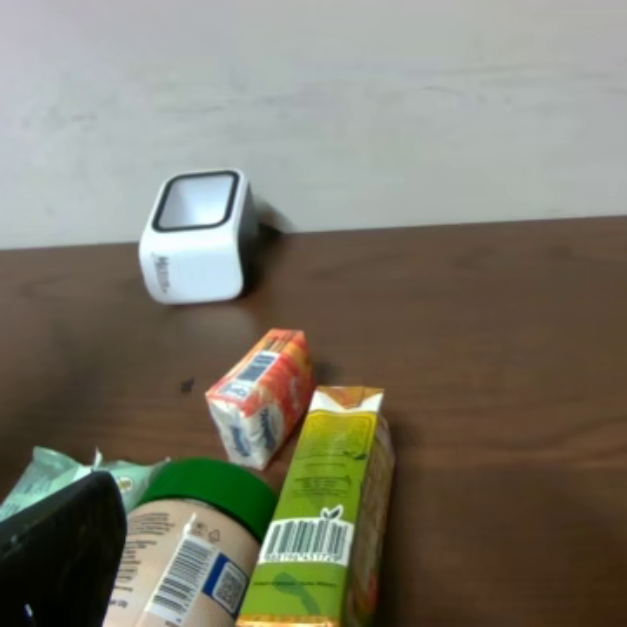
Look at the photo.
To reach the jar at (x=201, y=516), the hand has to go left.
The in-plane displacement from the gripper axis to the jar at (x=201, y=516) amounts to 0.079 m left and 0.096 m down.
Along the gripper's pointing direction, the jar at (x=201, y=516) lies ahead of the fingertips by 0.097 m.
